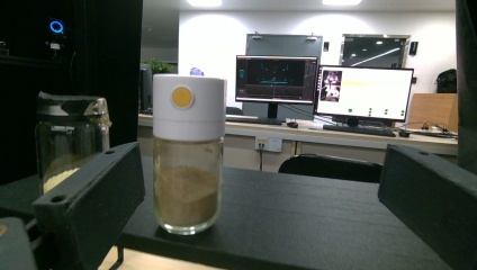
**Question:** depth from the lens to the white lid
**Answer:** Approximately 17.3 cm

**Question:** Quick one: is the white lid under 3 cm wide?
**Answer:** No

